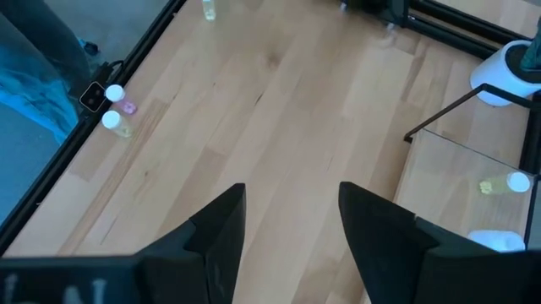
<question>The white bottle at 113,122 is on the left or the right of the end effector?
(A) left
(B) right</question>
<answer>A</answer>
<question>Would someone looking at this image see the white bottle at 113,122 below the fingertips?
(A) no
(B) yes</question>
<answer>A</answer>
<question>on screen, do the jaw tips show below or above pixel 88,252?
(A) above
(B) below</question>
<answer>A</answer>
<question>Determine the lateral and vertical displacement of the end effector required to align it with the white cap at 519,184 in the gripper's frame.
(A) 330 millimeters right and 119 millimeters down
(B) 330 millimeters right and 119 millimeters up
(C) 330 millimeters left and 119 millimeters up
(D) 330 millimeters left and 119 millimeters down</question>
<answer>A</answer>
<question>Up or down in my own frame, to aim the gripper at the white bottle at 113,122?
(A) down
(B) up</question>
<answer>A</answer>
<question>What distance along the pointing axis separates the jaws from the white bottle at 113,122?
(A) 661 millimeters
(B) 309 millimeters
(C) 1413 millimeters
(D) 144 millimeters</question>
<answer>B</answer>
